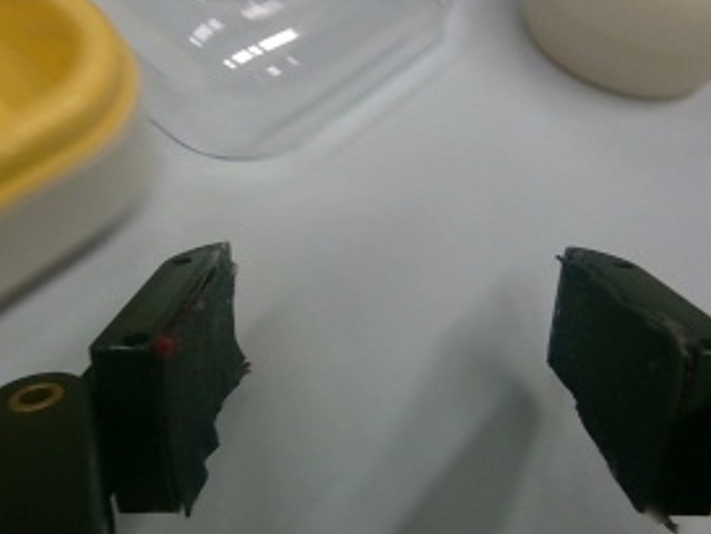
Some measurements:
- The surface at x=279, y=134 and the surface at x=63, y=350: which one is nearer to the camera?
- The surface at x=63, y=350.
- Could you estimate how far the surface at x=92, y=141 is from the camera?
- 0.10 meters.
- Of the surface at x=186, y=82 and the surface at x=3, y=199, which one is farther from the camera?
- The surface at x=186, y=82.
- Estimate the camera's range to the surface at x=584, y=56.
- 0.16 meters.
- Need depth of the surface at x=660, y=141 from the camera.
- 0.16 meters.
- What's the 3D distance the surface at x=584, y=56 to the surface at x=660, y=141?
- 0.03 meters.
